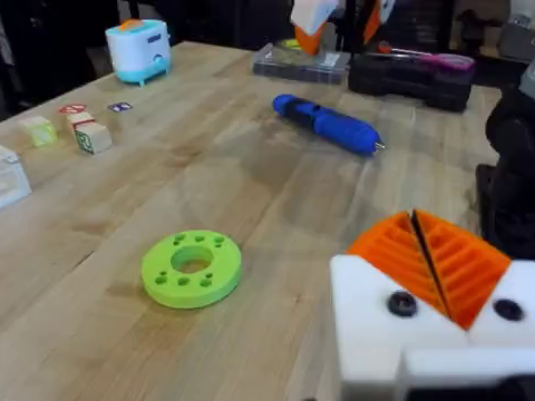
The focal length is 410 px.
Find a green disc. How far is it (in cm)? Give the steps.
Location: (192, 261)
Edges: (142, 269), (240, 269)
Size in pixels = 240 - 142 = 98 px
Physical size: about 8.6 cm
Depth = focal length * physical size / size in pixels = 410 * 8.6 / 98 = 36.0 cm
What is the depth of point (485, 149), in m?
0.64
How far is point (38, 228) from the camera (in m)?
0.42
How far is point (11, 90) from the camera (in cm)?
238.5
